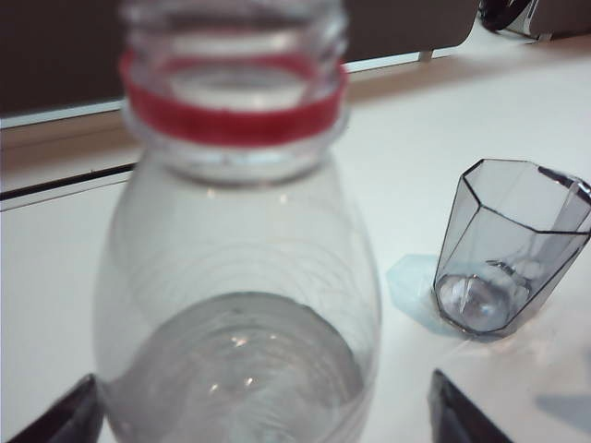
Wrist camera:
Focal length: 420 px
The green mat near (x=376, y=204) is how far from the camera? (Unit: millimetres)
no green mat in view
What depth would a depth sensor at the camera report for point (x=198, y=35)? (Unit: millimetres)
500 millimetres
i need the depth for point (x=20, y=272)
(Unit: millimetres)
305 millimetres
